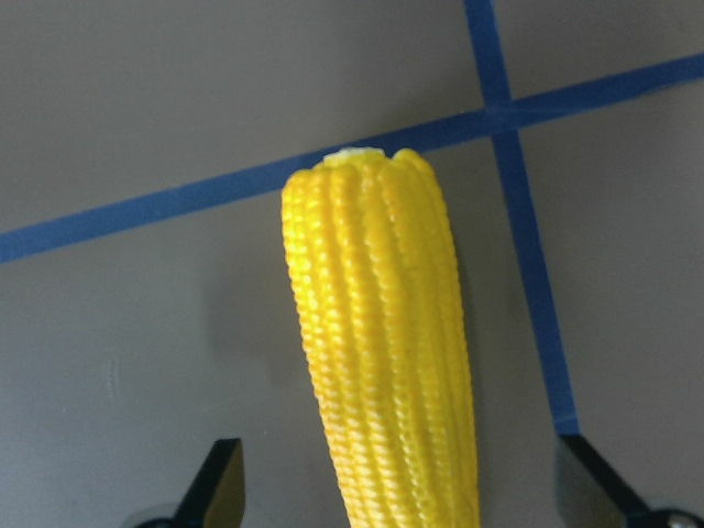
To center the corn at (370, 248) on the tool axis, the gripper moves 0.3 inches left and 2.5 inches up.
In camera coordinates, the corn has a depth of 5.5 inches.
